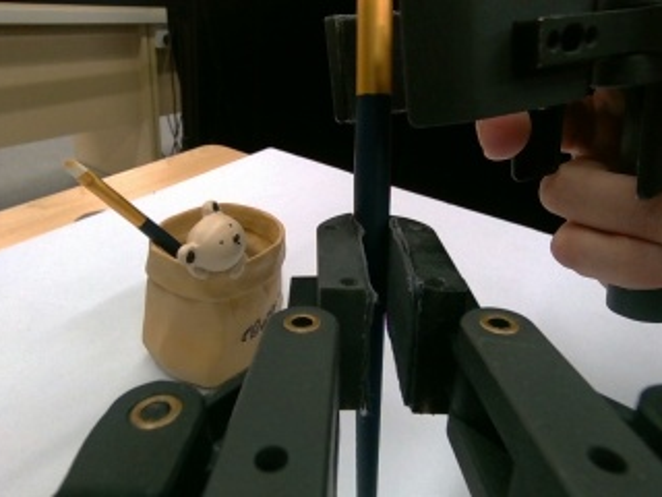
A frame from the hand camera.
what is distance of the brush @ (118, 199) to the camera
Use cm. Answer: 21.0 cm
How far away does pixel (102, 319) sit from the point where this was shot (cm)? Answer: 28.6 cm
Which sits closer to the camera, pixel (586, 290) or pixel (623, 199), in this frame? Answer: pixel (623, 199)
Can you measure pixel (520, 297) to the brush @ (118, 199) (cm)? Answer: 29.9 cm
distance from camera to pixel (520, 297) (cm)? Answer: 36.0 cm
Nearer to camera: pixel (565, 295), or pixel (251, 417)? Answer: pixel (251, 417)
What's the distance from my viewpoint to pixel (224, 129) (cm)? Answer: 140.9 cm
